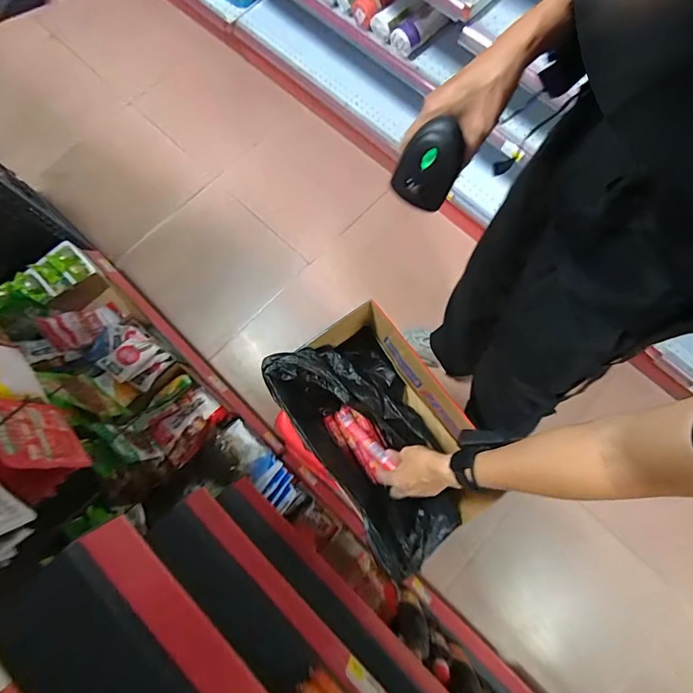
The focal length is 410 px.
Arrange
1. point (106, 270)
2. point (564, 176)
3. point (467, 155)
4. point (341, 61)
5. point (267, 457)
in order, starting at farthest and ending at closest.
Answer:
point (341, 61) → point (106, 270) → point (267, 457) → point (564, 176) → point (467, 155)

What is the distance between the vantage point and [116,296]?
1200 mm

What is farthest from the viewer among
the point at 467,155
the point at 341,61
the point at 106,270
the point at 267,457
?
the point at 341,61

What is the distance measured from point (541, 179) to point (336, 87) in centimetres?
113.3

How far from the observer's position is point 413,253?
1.546m

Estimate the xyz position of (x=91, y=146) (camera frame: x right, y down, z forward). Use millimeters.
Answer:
(-921, -724, 1464)

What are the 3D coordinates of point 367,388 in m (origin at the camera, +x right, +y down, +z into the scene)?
(0.036, 0.072, 0.708)

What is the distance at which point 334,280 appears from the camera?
1.467 m

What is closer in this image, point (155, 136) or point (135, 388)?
point (135, 388)

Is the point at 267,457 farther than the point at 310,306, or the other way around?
the point at 310,306

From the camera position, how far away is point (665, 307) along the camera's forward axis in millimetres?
466

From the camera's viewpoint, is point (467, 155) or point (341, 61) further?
point (341, 61)

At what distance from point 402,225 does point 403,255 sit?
11.7 centimetres

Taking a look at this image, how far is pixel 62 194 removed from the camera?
56.68 inches

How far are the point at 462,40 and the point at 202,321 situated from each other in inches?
41.58

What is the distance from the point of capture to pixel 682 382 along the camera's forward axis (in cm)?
115.1

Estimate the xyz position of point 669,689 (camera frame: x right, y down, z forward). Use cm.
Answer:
(91.6, 97.0, 118.6)

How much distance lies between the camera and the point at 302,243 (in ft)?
4.650

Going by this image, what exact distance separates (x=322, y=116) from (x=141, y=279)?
2.875 ft

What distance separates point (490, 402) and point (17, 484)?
2.472 ft

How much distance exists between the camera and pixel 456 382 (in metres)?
1.315

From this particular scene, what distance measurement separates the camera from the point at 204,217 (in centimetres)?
137.7

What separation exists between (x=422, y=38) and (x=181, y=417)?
1242mm
